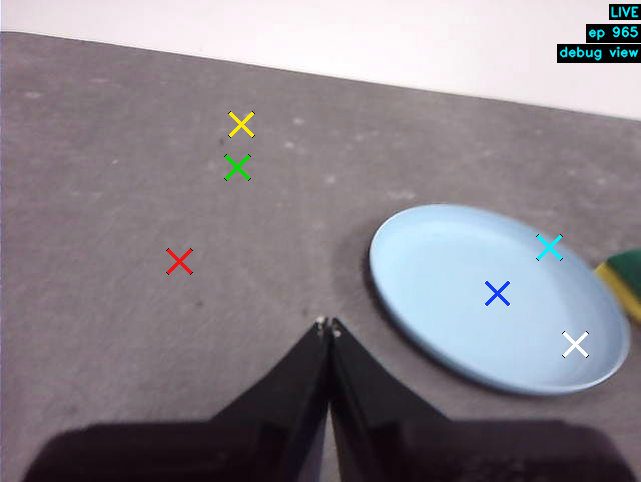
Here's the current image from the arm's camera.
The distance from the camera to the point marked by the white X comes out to 35.0cm.
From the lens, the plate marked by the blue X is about 38.2cm away.
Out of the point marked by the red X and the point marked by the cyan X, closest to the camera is the point marked by the red X.
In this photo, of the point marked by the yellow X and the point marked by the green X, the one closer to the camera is the point marked by the green X.
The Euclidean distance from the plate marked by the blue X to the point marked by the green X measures 28.1cm.
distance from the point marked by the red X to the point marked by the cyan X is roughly 32.8cm
